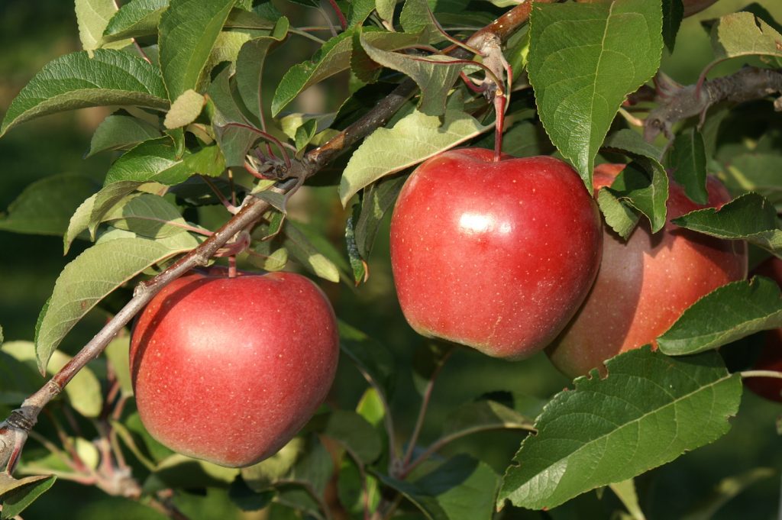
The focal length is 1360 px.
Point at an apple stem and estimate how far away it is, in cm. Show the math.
Pixel: (499, 124)
Edge pixels: (496, 162), (500, 90)
Size in pixels = √((500 − 496)² + (162 − 90)²) = 72 px
True size ≈ 2.6 cm
Distance from the camera = focal length × true size / size in pixels = 1360 × 2.6 / 72 = 49.1 cm
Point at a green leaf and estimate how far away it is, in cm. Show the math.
Pixel: (622, 426)
Edge pixels: (502, 485), (735, 375)
Size in pixels = √((735 − 502)² + (485 − 375)²) = 258 px
True size ≈ 9.2 cm
Distance from the camera = focal length × true size / size in pixels = 1360 × 9.2 / 258 = 48.5 cm
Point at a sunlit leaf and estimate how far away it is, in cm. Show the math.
Pixel: (98, 283)
Edge pixels: (35, 334), (185, 233)
Size in pixels = √((185 − 35)² + (334 − 233)²) = 181 px
True size ≈ 6.4 cm
Distance from the camera = focal length × true size / size in pixels = 1360 × 6.4 / 181 = 48.1 cm
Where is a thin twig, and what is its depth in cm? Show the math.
Pixel: (424, 408)
Edge pixels: (403, 469), (452, 349)
Size in pixels = √((452 − 403)² + (469 − 349)²) = 130 px
True size ≈ 6.5 cm
Distance from the camera = focal length × true size / size in pixels = 1360 × 6.5 / 130 = 68.0 cm
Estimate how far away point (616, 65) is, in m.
0.438
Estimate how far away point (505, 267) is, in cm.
48.0
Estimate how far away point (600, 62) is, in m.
0.440
